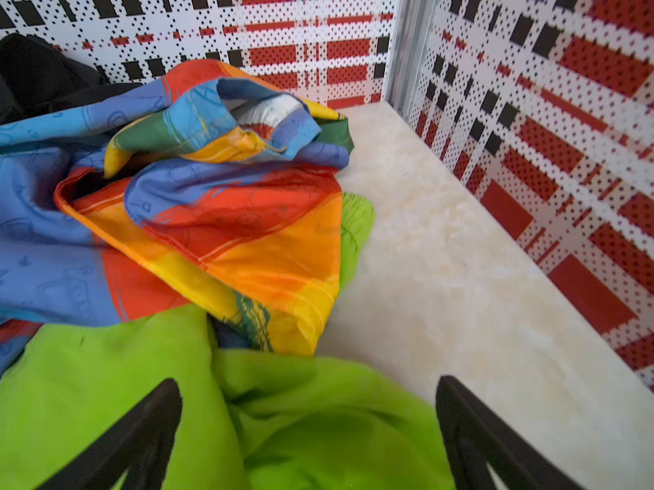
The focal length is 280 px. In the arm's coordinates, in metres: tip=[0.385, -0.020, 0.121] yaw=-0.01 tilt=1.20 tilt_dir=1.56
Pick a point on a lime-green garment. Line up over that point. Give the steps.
Lime-green garment: pixel (196, 425)
Going straight down, the gripper lands at: (308, 428)
Error right in the image ≈ -0.049 m
Error up in the image ≈ -0.001 m
Image right, in the arm's axes = (cos(yaw), sin(yaw)) = (cos(-0.01), sin(-0.01)) = (1.000, -0.010)
Image up, in the arm's axes = (-sin(yaw), cos(yaw)) = (0.010, 1.000)
Move = error right × image right + error up × image up = -0.049 × (1.000, -0.010) + (-0.001) × (0.010, 1.000) = (-0.049, -0.001) m
Target = tip + move = (0.385, -0.020) + (-0.049, -0.001) = (0.336, -0.021) m
Length of the move = √((-0.049)² + (-0.001)²) = 0.049 m
Already lined up (within 0.02 m)? 0.049 ≥ 0.02, so no
